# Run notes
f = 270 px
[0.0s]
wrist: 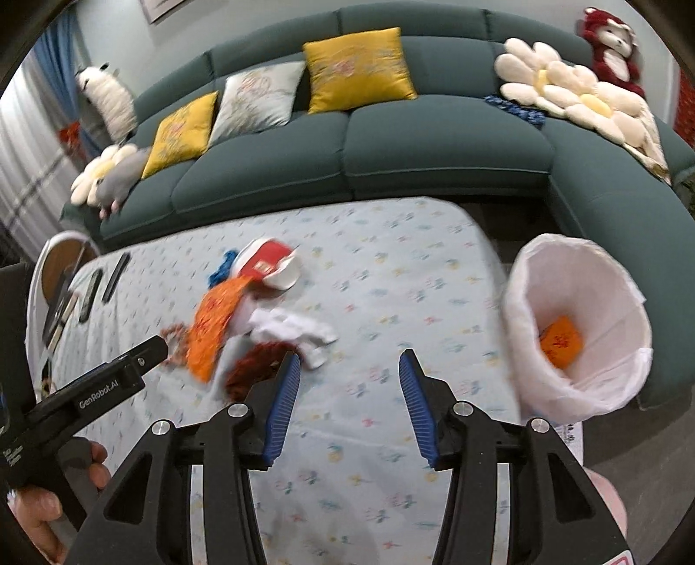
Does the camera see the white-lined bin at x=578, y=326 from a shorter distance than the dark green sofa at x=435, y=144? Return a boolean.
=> True
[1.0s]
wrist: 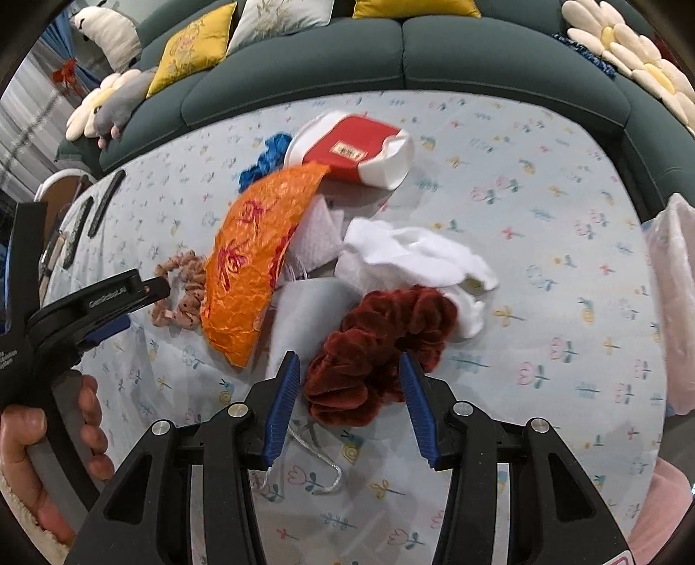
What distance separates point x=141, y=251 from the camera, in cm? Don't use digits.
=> Twenty-six centimetres.
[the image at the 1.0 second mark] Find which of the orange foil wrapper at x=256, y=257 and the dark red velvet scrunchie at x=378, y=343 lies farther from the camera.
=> The orange foil wrapper.
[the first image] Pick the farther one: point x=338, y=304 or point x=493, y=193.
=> Point x=493, y=193.
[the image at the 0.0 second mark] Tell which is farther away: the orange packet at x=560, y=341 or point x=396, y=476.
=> The orange packet at x=560, y=341.
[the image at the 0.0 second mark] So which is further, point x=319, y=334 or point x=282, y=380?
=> Point x=319, y=334.
